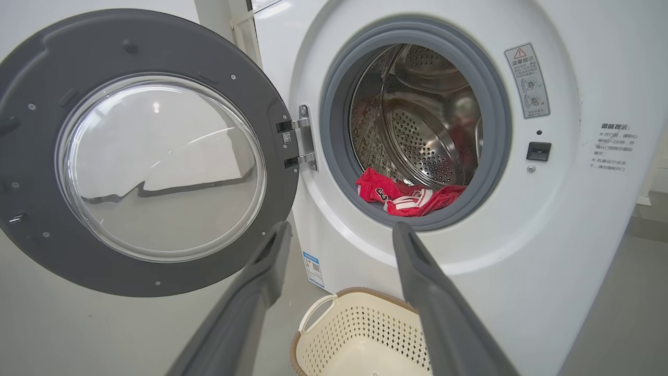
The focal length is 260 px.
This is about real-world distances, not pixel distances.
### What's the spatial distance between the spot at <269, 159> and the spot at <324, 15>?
10.2 in

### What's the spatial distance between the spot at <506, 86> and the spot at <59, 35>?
21.3 in

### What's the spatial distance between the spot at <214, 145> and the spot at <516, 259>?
19.3 in

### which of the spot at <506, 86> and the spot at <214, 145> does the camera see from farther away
The spot at <214, 145>

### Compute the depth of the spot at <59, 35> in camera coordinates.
11.5 in

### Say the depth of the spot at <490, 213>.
14.2 in

